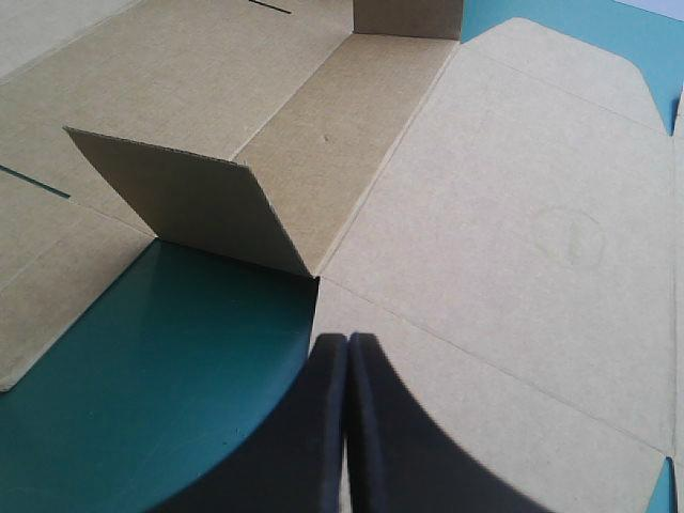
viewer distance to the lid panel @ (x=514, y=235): 334mm
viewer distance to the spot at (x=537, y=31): 515mm
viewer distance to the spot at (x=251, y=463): 70mm
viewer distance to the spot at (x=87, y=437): 238mm
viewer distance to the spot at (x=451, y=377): 268mm
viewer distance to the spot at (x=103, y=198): 338mm
